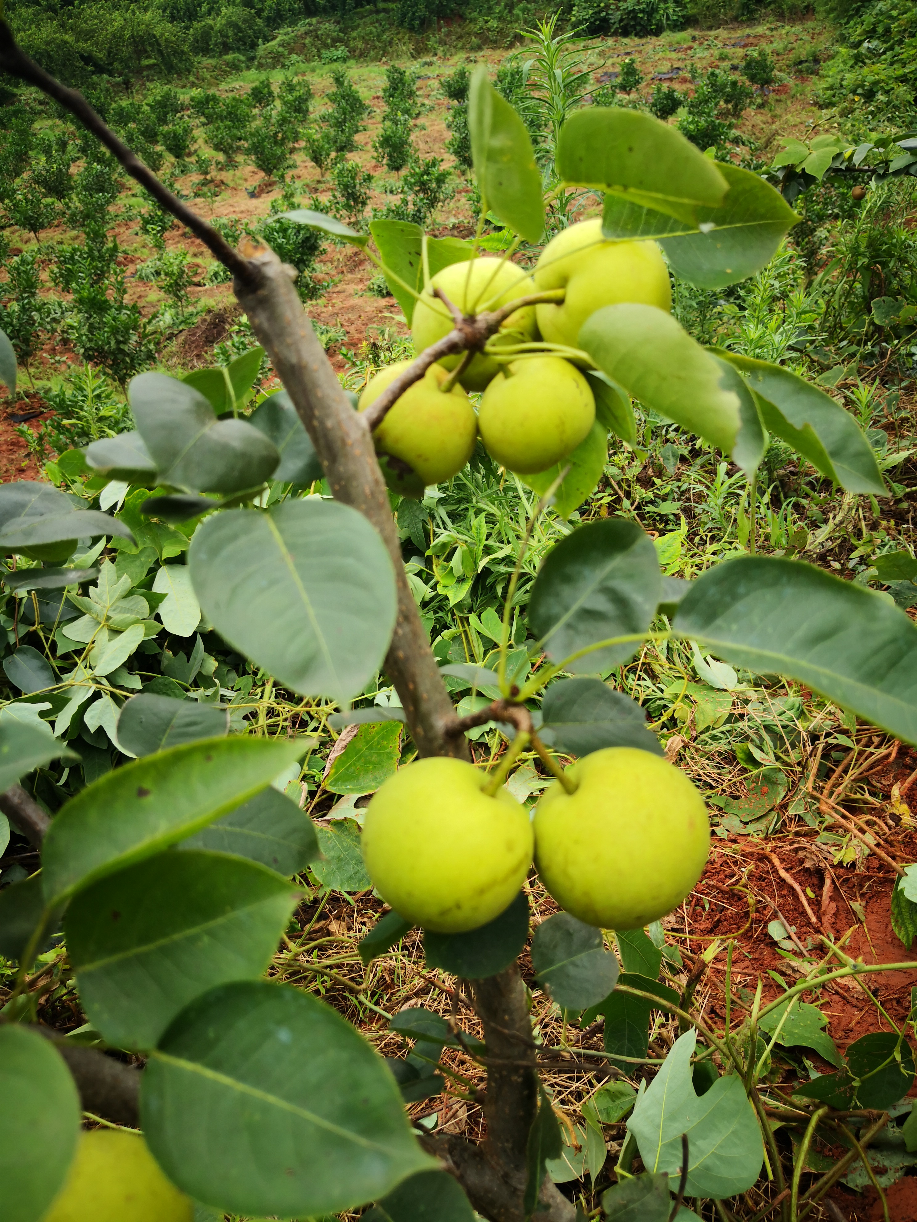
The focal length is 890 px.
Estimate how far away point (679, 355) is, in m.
0.36
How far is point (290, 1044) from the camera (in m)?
0.29
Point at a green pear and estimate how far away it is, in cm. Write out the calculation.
Location: (445, 846)
Edge pixels: (394, 776), (498, 916)
Apparent size = √((498 - 394)² + (916 - 776)²) = 174 px
True size ≈ 7.0 cm
Depth = focal length · true size / apparent size = 890 · 7.0 / 174 = 35.8 cm
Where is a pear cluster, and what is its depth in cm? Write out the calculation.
Location: (565, 842)
Edge pixels: (362, 847), (709, 835)
Apparent size = √((709 - 362)² + (847 - 835)²) = 347 px
True size ≈ 14.4 cm
Depth = focal length · true size / apparent size = 890 · 14.4 / 347 = 36.9 cm
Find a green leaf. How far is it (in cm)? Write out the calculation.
Location: (154, 805)
Edge pixels: (42, 864), (294, 739)
Apparent size = √((294 - 42)² + (864 - 739)²) = 281 px
True size ≈ 9.8 cm
Depth = focal length · true size / apparent size = 890 · 9.8 / 281 = 31.0 cm
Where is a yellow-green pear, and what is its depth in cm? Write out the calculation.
Location: (621, 839)
Edge pixels: (582, 920), (660, 757)
Apparent size = √((660 - 582)² + (920 - 757)²) = 181 px
True size ≈ 7.7 cm
Depth = focal length · true size / apparent size = 890 · 7.7 / 181 = 37.9 cm
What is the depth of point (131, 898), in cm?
31.5
